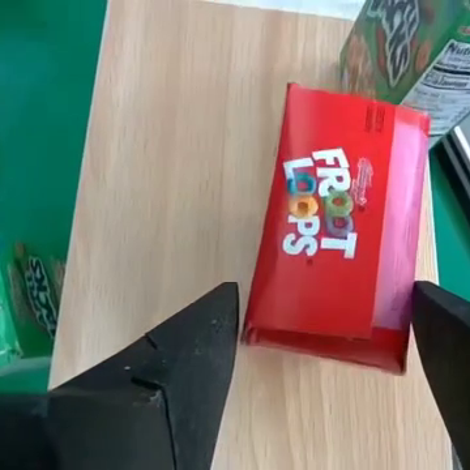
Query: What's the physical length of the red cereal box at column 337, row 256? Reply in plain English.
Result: At full length, the red cereal box at column 337, row 256 measures close to 69 mm.
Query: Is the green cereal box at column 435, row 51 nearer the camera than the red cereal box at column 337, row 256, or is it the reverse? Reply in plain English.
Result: Out of the green cereal box at column 435, row 51 and the red cereal box at column 337, row 256, closest to the camera is the red cereal box.
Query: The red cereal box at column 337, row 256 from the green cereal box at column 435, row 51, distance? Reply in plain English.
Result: Between the red cereal box at column 337, row 256 and the green cereal box at column 435, row 51, the distance is 94 mm.
